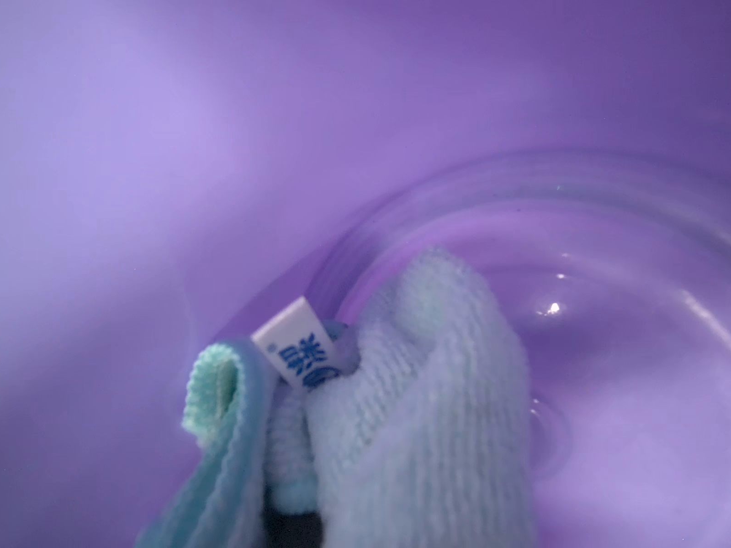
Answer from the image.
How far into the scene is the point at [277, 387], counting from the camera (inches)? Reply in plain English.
The distance between the lens and the point at [277, 387] is 3.0 in.
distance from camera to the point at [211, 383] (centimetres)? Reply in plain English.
The z-distance from the camera to the point at [211, 383] is 8.5 cm.
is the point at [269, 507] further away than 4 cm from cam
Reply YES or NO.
YES
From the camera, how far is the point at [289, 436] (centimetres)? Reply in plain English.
Along the camera's viewing axis, the point at [289, 436] is 7.0 cm out.
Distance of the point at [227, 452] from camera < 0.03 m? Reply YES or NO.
NO
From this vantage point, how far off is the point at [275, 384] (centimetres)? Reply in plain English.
The point at [275, 384] lies at roughly 7.5 cm from the camera.
